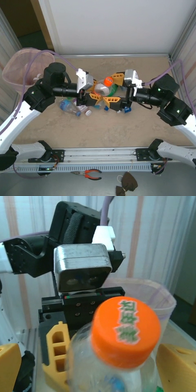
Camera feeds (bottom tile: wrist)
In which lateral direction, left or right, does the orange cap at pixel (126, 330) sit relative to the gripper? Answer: My answer: right.
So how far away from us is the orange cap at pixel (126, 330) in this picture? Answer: I'd estimate 6.9 centimeters.
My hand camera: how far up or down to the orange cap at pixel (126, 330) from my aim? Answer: That's 2.7 centimeters up, gripper frame.
